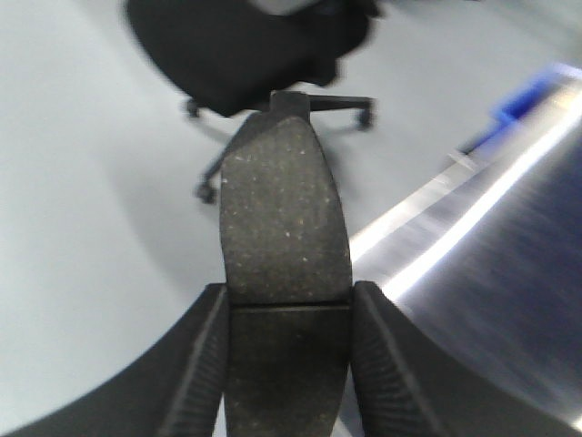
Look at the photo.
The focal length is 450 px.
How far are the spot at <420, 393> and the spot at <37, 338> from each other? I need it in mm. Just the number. 1255
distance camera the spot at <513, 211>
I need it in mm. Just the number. 395
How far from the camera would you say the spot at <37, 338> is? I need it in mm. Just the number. 1109
